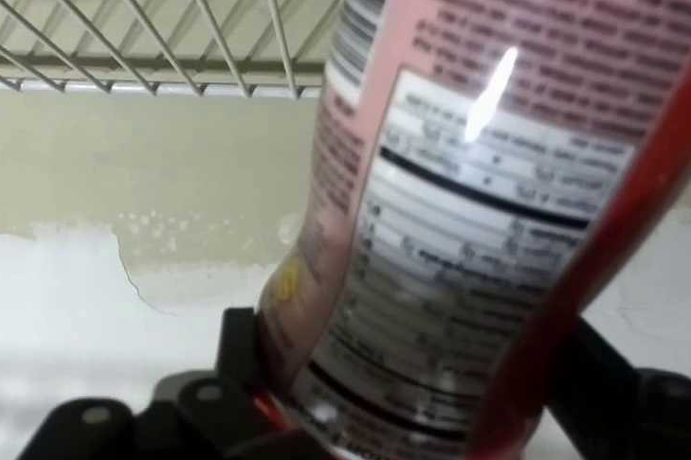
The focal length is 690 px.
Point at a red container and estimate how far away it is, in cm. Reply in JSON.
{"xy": [556, 32], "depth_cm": 8.9}
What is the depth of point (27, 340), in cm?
39.8
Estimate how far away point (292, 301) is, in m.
0.136
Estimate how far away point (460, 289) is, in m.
0.112
